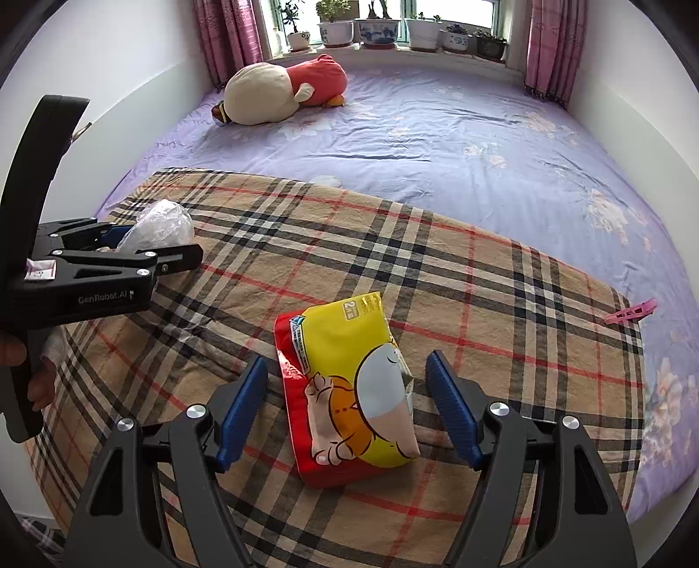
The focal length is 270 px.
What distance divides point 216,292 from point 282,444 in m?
0.10

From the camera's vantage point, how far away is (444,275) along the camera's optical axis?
0.500 feet

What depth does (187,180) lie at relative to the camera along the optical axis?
0.817ft

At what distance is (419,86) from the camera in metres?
0.97

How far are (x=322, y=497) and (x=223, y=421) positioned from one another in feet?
0.19

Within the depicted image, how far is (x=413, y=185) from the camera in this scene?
0.57m

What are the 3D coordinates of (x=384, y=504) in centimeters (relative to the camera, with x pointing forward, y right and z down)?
(8.4, 1.5, 9.0)

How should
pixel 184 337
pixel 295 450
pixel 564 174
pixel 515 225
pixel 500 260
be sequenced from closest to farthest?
pixel 295 450
pixel 184 337
pixel 500 260
pixel 515 225
pixel 564 174

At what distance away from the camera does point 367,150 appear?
0.67 m

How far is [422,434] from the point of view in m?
0.10

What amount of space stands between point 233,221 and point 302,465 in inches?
7.04

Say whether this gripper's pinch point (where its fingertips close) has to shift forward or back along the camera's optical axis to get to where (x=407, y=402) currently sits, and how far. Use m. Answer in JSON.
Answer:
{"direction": "back", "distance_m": 0.039}

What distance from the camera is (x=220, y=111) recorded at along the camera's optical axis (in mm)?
796

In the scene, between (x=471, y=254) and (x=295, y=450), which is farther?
(x=471, y=254)

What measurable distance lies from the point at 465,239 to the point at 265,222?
145 millimetres

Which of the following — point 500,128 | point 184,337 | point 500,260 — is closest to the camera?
point 184,337

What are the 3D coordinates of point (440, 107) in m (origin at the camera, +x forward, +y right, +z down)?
(0.839, 0.358, -0.709)

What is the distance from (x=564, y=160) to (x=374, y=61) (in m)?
1.10

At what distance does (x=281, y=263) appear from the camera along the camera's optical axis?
0.16m

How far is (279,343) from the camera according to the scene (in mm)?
110

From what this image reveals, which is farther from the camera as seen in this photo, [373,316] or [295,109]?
[295,109]

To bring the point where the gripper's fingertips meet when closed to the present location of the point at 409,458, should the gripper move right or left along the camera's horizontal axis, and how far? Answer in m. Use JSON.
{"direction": "right", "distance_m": 0.021}

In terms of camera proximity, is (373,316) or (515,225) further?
(515,225)

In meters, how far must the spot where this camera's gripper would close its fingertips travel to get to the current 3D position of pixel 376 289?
0.04

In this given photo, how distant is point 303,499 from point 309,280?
116mm

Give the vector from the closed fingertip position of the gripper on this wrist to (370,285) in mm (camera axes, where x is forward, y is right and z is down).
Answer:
(21, 11, -38)

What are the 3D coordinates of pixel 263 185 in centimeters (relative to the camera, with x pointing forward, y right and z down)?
(22.1, -7.7, -9.2)
